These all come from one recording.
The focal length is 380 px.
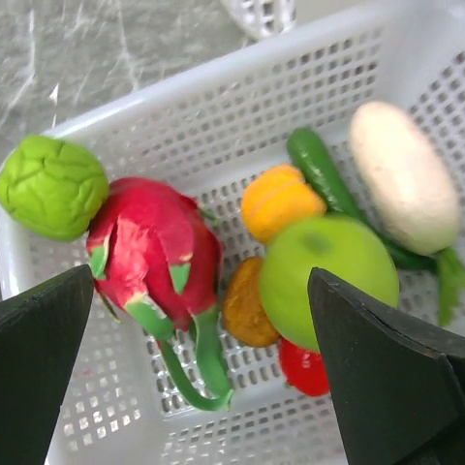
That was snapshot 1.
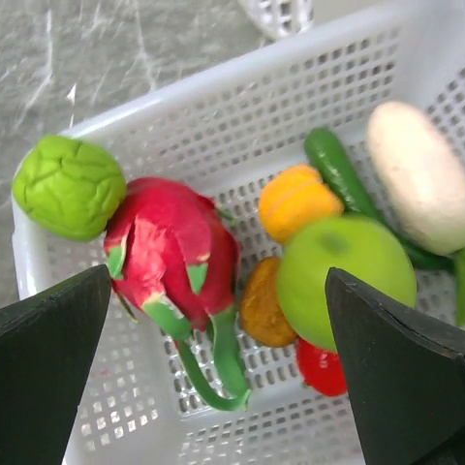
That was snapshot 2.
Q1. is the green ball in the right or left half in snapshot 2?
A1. Left.

